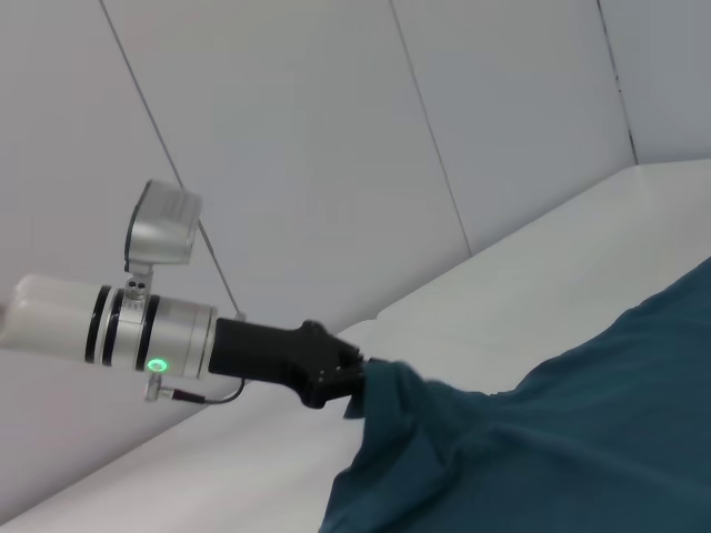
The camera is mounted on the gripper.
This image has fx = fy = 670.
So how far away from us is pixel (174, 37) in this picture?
Its depth is about 843 millimeters.

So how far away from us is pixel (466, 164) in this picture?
Its depth is about 1083 millimeters.

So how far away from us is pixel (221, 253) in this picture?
Its depth is about 908 millimeters.

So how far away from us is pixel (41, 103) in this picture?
Its depth is about 781 millimeters.

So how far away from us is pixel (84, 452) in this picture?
Its depth is about 853 millimeters.

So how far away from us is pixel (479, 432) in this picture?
Its depth is about 568 millimeters.

